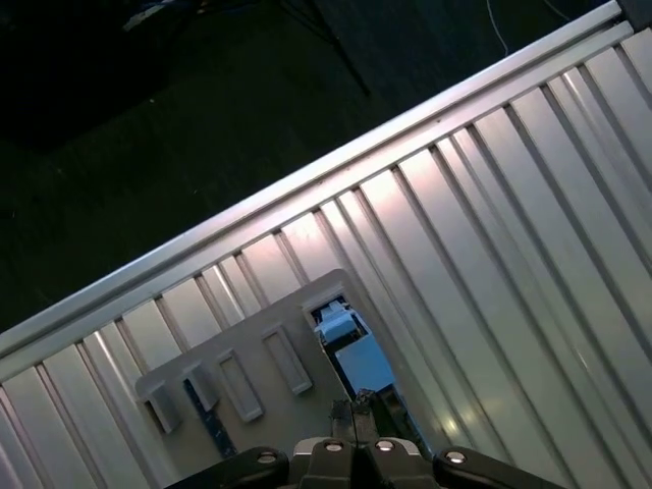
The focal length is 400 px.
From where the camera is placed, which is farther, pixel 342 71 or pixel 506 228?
pixel 342 71

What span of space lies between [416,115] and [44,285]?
4.047ft

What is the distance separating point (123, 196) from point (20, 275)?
1.249 feet

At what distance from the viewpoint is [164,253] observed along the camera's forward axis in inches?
13.87

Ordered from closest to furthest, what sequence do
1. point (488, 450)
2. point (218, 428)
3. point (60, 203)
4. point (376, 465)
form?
point (376, 465)
point (218, 428)
point (488, 450)
point (60, 203)

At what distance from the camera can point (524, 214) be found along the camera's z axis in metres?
0.361

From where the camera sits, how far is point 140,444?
0.344 meters

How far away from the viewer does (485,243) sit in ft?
1.176

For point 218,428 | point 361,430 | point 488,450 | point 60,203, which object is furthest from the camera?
point 60,203

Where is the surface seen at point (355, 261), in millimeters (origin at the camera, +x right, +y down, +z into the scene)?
(25, 11, 356)

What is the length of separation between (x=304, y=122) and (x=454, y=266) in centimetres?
94.0

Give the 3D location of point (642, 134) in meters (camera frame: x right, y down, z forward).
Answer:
(0.289, -0.104, 0.364)

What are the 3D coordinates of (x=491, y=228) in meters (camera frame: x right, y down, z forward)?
(0.148, -0.018, 0.358)

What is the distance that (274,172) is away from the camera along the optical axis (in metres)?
1.184

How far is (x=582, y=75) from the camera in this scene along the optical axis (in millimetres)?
367

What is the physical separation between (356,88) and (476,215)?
0.957 meters

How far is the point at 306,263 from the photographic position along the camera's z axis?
1.164 ft

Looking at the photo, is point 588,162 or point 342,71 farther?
point 342,71

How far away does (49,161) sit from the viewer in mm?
1176

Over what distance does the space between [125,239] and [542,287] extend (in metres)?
1.128

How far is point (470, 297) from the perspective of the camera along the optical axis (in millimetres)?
356

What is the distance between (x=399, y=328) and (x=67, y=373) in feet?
0.958
